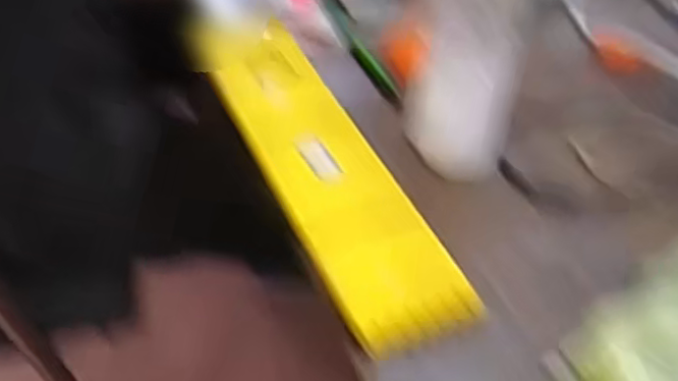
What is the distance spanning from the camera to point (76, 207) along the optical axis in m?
0.709

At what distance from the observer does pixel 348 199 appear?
0.496 meters

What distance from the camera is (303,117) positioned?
1.859 feet

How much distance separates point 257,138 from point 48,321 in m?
0.317

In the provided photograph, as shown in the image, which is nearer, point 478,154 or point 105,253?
point 478,154

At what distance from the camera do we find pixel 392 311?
438mm

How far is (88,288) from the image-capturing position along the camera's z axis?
71.5 centimetres

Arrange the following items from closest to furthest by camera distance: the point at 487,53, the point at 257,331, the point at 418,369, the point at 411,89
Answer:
the point at 418,369 → the point at 487,53 → the point at 411,89 → the point at 257,331

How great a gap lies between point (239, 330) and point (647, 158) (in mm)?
758

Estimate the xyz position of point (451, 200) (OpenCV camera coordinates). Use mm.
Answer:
(83, 7, 534)

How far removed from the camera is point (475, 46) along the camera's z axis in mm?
510

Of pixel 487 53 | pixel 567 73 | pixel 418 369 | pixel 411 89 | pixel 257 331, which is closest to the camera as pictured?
pixel 418 369

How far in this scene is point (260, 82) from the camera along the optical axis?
608mm

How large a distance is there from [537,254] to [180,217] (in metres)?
0.825

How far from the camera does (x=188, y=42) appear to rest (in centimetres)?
65.8

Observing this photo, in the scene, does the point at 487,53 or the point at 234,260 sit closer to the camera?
the point at 487,53

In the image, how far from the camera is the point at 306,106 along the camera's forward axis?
57.6cm

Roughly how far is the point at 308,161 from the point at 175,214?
0.740m

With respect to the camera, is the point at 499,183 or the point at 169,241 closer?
the point at 499,183

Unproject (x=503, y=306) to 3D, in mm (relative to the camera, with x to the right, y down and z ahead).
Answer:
(105, 74, 463)

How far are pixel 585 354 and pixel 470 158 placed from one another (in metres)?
0.229

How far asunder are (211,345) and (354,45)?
2.178 ft

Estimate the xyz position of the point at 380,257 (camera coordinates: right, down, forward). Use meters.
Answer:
(0.026, 0.042, 0.459)
